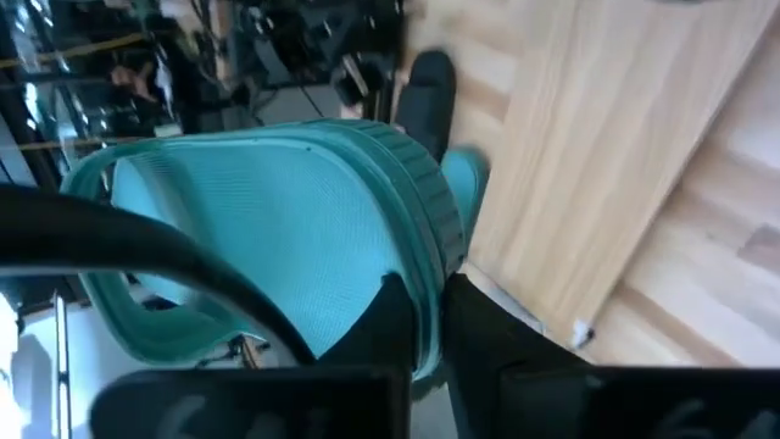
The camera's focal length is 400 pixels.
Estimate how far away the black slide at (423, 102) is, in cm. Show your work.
True size ≈ 9.0 cm
Endpoints: (398, 98), (452, 108)
Size in pixels = sqrt((452 - 398)^2 + (108 - 98)^2) = 55 px
Depth = focal length * true size / size in pixels = 400 * 9.0 / 55 = 65.5 cm
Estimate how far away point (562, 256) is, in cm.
47.0
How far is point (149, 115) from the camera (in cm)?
459.5
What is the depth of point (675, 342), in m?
0.428
